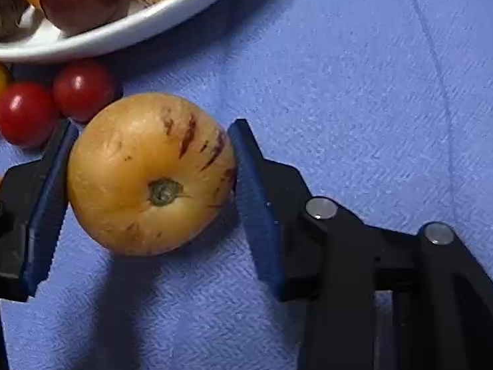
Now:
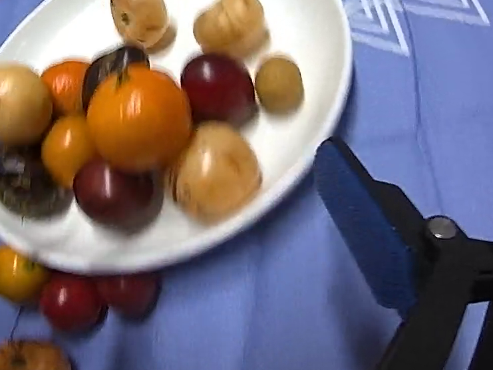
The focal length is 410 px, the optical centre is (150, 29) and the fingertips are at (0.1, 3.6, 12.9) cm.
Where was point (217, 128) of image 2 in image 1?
out of view
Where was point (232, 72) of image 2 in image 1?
out of view
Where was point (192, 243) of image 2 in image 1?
[150, 13]
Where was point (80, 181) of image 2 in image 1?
out of view
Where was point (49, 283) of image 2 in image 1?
[5, 92]
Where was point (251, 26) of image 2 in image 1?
out of view
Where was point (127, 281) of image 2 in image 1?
[84, 79]
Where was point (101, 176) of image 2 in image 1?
out of view
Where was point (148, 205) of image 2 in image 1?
[112, 7]
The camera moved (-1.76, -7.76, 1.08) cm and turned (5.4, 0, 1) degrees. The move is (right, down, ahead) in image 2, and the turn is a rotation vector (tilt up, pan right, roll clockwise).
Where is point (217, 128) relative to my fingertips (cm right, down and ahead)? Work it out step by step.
Same point in image 1: out of view, so can't triangulate
Depth ≈ 17.8 cm
Right of the camera = (x − centre x) × depth ÷ focal length = (217 − 150) × 17.8 ÷ 410 = 2.9 cm
Down from the camera = (y − centre y) × depth ÷ focal length = (128 − 29) × 17.8 ÷ 410 = 4.3 cm
From the fingertips = (right, down, depth) − fingertips = (2.9, 4.3, 17.8) − (0.1, 3.6, 12.9) = (2.8, 0.7, 4.9) cm
Between the fingers? no
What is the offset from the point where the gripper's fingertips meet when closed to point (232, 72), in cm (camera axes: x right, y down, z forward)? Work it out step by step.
Same point in image 1: out of view, so can't triangulate
Depth ≈ 20.0 cm
Right of the camera = (x − centre x) × depth ÷ focal length = (232 − 150) × 20.0 ÷ 410 = 4.0 cm
Down from the camera = (y − centre y) × depth ÷ focal length = (72 − 29) × 20.0 ÷ 410 = 2.1 cm
From the fingertips = (right, down, depth) − fingertips = (4.0, 2.1, 20.0) − (0.1, 3.6, 12.9) = (3.9, -1.5, 7.1) cm
Between the fingers? no
